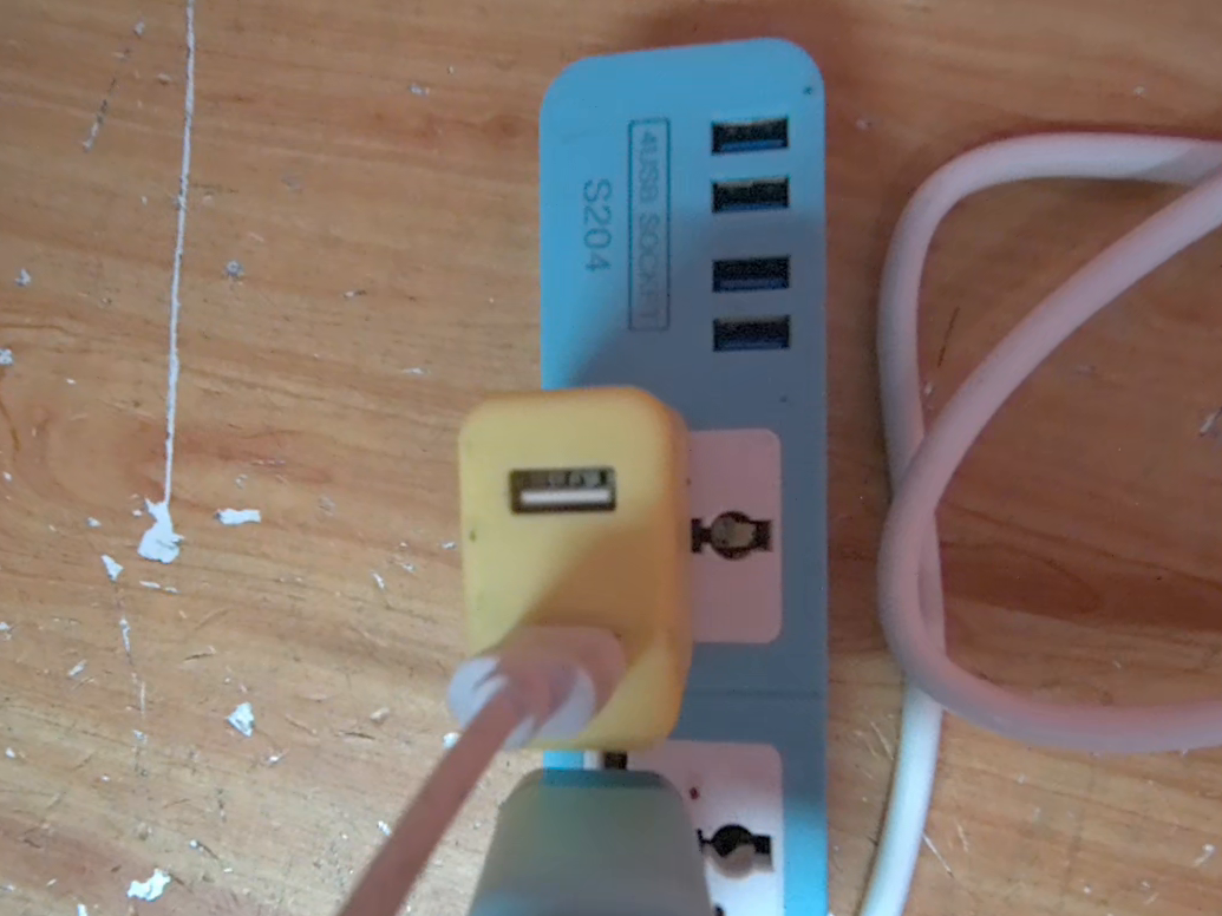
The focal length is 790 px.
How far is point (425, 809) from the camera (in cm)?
7.8
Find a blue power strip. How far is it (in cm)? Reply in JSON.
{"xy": [683, 156], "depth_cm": 13.5}
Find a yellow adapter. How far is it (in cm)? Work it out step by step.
Position in the image: (573, 462)
Endpoints: (463, 572), (685, 567)
Span in pixels = sqrt((685 - 463)^2 + (572 - 567)^2) = 222 px
True span ≈ 2.7 cm
Depth = focal length * true span / span in pixels = 790 * 2.7 / 222 = 9.6 cm
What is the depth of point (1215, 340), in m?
0.152
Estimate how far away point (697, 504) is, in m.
0.134
